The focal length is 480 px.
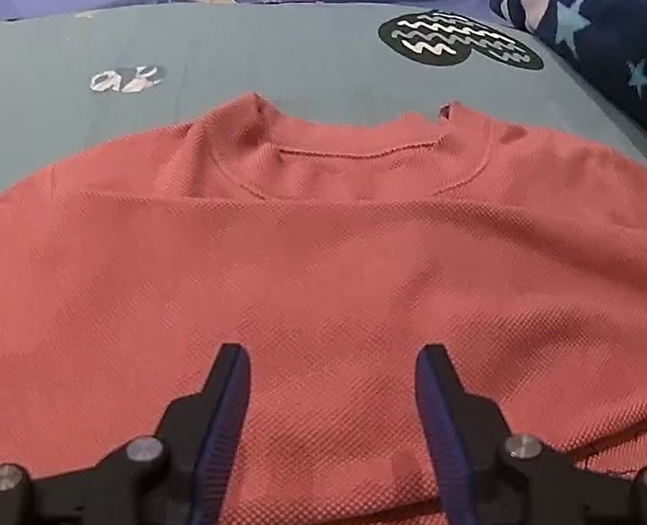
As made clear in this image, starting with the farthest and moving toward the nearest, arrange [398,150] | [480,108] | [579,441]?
[480,108]
[398,150]
[579,441]

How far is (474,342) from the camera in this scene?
160mm

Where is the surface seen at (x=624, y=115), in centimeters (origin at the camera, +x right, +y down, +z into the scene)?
(23.4, -11.2, 30.7)

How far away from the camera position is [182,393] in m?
0.141

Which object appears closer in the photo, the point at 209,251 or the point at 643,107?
the point at 209,251

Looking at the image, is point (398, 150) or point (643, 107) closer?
point (398, 150)

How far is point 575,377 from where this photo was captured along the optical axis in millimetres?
153

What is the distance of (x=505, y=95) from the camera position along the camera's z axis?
0.290 metres

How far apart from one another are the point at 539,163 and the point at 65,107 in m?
0.268

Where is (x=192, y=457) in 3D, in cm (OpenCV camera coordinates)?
(-2.3, 3.5, 7.9)

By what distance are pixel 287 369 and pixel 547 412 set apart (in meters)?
0.089

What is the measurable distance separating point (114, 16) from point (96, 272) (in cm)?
27.4

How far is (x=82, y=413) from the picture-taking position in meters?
0.132

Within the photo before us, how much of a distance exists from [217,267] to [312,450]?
75 millimetres

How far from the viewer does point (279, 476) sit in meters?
0.127

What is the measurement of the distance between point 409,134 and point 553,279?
102 mm

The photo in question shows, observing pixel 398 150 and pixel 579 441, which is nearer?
pixel 579 441

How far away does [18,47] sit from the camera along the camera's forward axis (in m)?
0.315

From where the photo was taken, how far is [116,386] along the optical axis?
0.458 feet

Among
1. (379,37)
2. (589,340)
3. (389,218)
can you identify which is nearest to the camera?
(589,340)

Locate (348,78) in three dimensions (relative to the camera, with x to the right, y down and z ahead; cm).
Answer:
(1.5, -11.2, 27.6)

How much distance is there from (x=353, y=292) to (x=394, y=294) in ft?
0.049

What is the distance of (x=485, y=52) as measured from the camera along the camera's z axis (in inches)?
13.05
